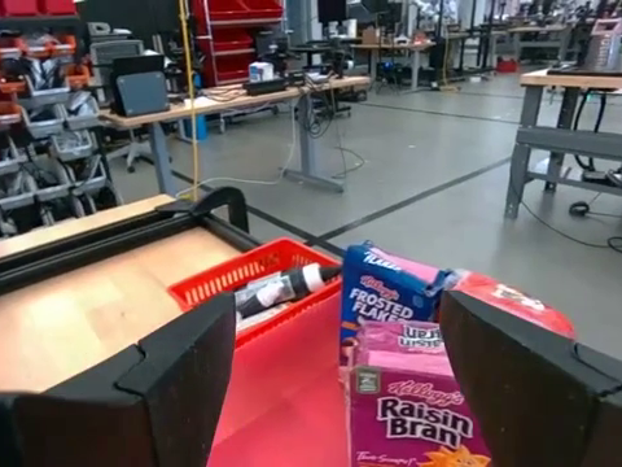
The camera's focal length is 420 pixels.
the spot at (x=55, y=119) distance from viewpoint ... 1.80 meters.
camera range to the spot at (x=123, y=199) ... 2.92 meters.
nearer the camera, the spot at (x=342, y=248) or the spot at (x=270, y=136) ... The spot at (x=342, y=248).
farthest of the spot at (x=533, y=101) and the spot at (x=283, y=132) ... The spot at (x=283, y=132).
